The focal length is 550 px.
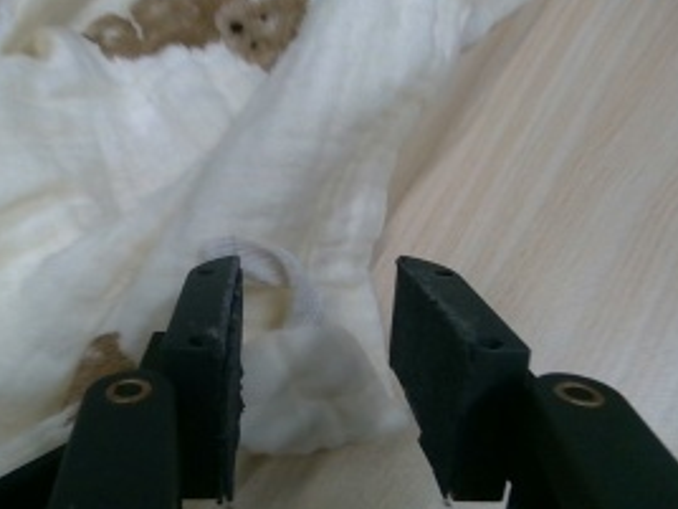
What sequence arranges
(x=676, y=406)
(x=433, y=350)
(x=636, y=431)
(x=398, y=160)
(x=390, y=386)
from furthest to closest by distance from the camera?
1. (x=398, y=160)
2. (x=676, y=406)
3. (x=390, y=386)
4. (x=433, y=350)
5. (x=636, y=431)

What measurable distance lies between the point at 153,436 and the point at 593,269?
127mm

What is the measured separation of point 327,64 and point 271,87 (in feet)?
0.042

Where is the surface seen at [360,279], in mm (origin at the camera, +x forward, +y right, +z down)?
(124, 4, 6)

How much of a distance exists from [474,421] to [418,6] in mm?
104

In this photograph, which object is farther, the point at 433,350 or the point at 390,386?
the point at 390,386

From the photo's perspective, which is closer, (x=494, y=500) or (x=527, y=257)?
(x=494, y=500)

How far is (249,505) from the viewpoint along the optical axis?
0.119m

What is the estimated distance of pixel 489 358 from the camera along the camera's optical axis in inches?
2.94

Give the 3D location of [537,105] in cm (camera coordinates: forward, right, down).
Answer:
(17.4, 5.9, -4.5)

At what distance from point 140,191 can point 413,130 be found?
0.081 meters

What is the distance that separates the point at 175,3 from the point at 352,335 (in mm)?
138

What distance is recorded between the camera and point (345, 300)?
119mm

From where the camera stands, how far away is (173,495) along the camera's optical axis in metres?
0.051

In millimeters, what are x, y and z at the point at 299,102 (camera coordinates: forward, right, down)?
(112, -8, -31)

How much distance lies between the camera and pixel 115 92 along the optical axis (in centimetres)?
16.1

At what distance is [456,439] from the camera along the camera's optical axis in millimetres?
78

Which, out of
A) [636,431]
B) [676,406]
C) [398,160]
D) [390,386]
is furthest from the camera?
[398,160]

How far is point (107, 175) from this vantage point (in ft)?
0.481

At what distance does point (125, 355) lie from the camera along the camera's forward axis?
94 millimetres

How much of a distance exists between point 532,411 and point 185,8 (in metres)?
0.169

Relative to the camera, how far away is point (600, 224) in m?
0.157

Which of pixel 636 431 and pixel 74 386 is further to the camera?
pixel 74 386
